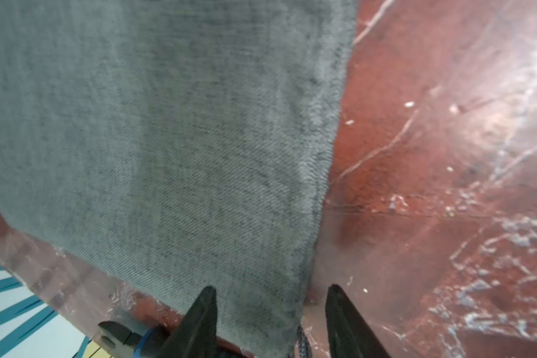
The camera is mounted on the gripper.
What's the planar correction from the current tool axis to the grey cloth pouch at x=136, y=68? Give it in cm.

Left by 5.1 centimetres; up by 7.4 centimetres

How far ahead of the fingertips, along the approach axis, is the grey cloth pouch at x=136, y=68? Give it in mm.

36 millimetres

